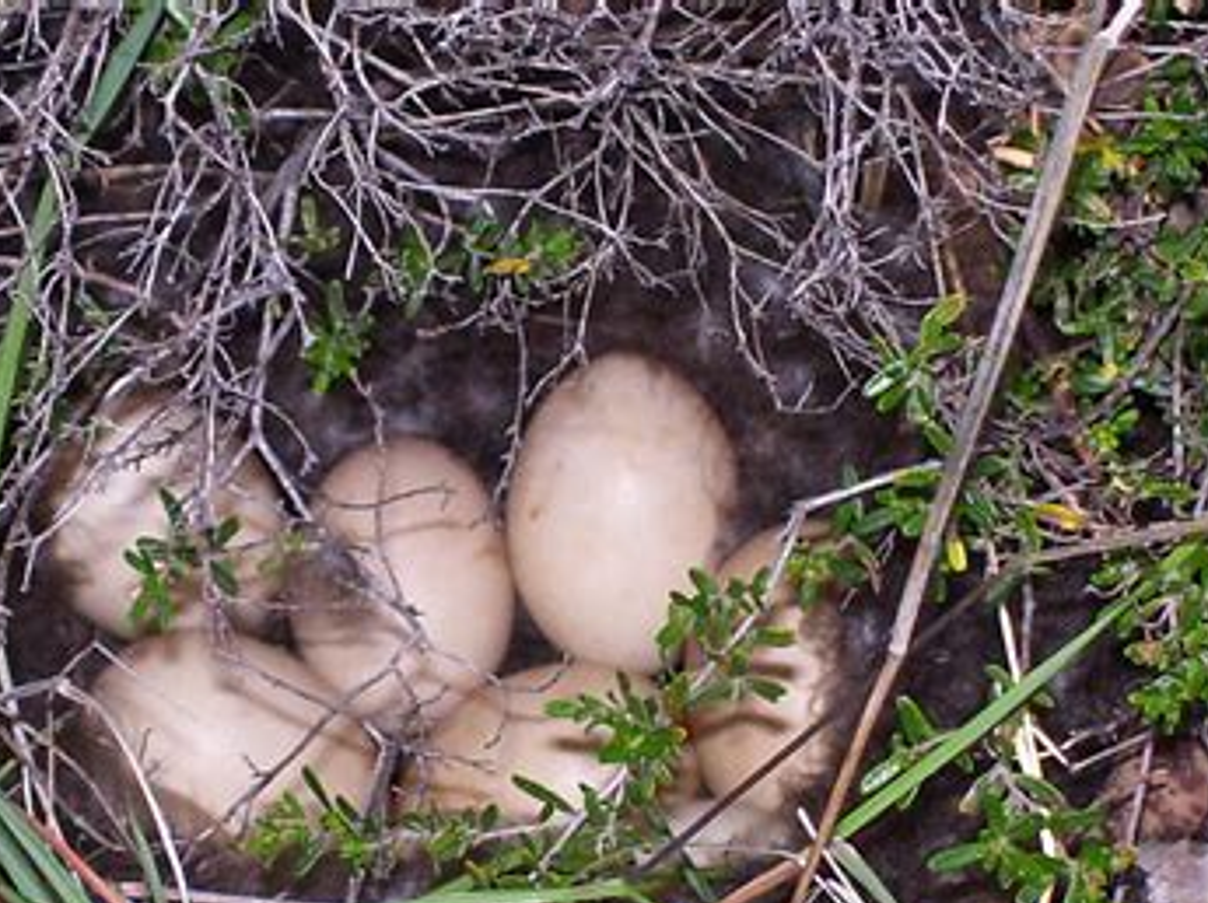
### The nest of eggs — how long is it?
It measures roughly 14.4 cm.

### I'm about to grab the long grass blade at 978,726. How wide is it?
0.4 cm

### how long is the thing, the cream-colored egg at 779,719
I make the cream-colored egg at 779,719 about 5.8 cm.

